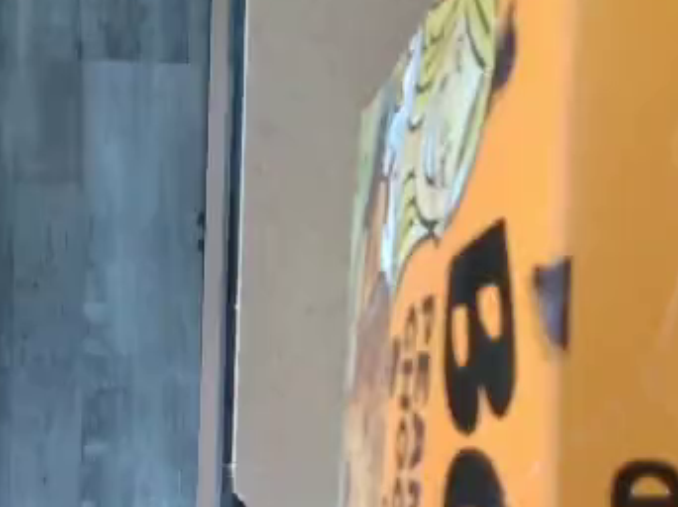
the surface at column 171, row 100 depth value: 0.994 m.
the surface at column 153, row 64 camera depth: 0.995 m.
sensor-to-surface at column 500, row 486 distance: 0.113 m.
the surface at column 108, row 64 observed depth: 0.991 m.
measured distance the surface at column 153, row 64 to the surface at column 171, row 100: 0.032 m.
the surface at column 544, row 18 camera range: 0.113 m.
